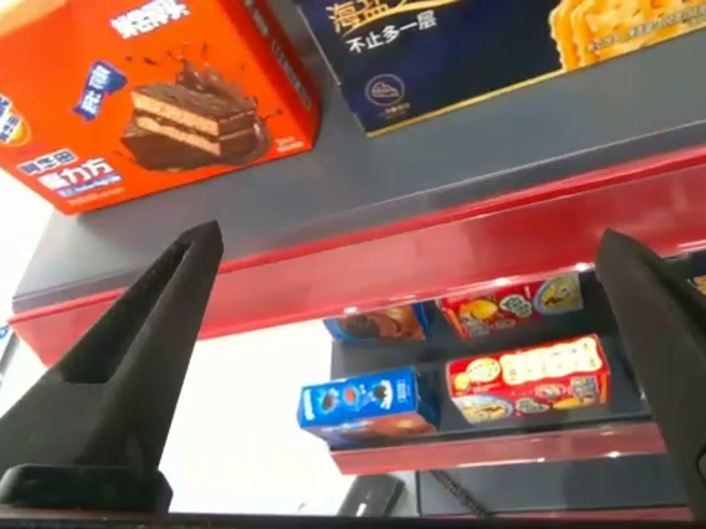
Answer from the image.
Give me the depth of the point at [624, 363]. -> It's 49.1 centimeters away.
I want to know how far the point at [693, 55] is from the camera. -> Looks like 19.2 centimeters.
camera distance: the point at [68, 185] less than the point at [44, 93]? -> nope
State how much farther from the camera the point at [627, 432] is than the point at [343, 150]. -> 23.2 centimeters more distance.
I'd like the distance from the camera to the point at [152, 200]. -> Around 27.2 centimeters.
Work out how far the point at [152, 200] is from the point at [624, 363]. -> Around 47.4 centimeters, point to point.
